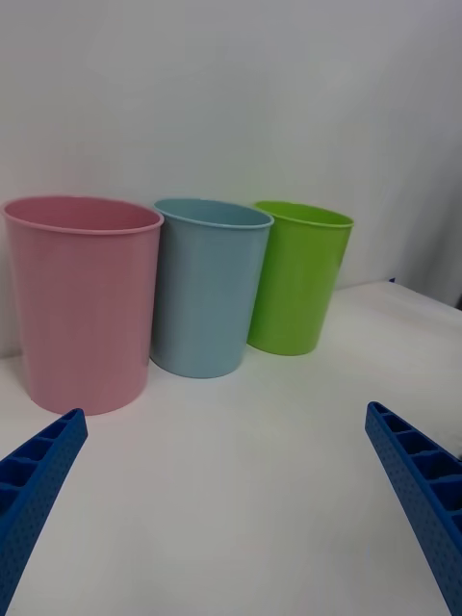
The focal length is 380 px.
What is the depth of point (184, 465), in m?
0.395
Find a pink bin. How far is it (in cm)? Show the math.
Position in the image: (84, 290)
Opposite edges: (16, 303), (152, 308)
Span in the image = sqrt((152 - 16)**2 + (308 - 303)**2) = 136 px
True span ~ 14.4 cm
Distance from the camera = focal length * true span / span in the image = 380 * 14.4 / 136 = 40.2 cm
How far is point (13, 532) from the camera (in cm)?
9.7
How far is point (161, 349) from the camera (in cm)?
53.9
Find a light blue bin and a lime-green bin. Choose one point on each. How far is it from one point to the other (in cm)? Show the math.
Light blue bin: at (209, 270), depth ~ 46.7 cm
Lime-green bin: at (303, 257), depth ~ 55.6 cm
Offset across the image ~ 13.7 cm
Depth offset = 55.6 - 46.7 = 8.9 cm
Distance = sqrt(offset across the image**2 + depth offset**2) = sqrt(13.7**2 + 8.9**2) = 16.3 cm
